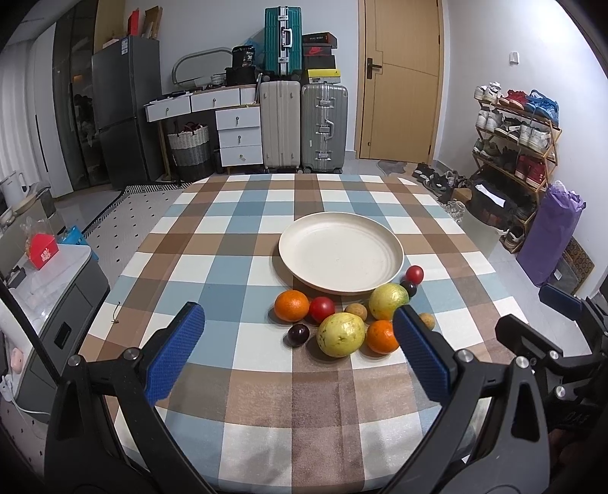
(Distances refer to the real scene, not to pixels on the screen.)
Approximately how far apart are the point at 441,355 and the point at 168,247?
1.450 ft

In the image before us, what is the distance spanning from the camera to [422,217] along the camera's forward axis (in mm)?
489

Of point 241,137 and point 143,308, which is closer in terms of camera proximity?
point 143,308

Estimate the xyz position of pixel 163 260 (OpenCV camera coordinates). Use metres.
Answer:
(-0.237, 0.039, 0.366)

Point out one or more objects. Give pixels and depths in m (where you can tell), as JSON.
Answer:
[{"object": "cream plate", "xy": [341, 253], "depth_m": 0.378}, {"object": "table stand suitcases", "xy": [304, 125], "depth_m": 1.646}, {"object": "yellow pear", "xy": [341, 334], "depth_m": 0.214}, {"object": "shoe rack", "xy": [516, 129]}]

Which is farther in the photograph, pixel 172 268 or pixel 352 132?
pixel 352 132

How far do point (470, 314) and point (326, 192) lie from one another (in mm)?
435

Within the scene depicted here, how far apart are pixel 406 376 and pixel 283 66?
6.123 feet

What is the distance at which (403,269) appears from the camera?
1.150ft

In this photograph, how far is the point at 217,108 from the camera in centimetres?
153.8

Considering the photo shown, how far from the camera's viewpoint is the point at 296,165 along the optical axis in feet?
6.050

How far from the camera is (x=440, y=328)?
0.834 ft

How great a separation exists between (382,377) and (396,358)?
1.22 inches

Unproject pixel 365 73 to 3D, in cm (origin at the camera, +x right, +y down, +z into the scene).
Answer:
(65.6, -157.8, 176.3)

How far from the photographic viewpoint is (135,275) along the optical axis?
330 millimetres

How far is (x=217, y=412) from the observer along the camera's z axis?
177 mm

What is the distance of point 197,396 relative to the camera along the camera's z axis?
0.189 m

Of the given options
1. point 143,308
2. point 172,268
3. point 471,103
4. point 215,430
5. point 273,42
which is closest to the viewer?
point 215,430
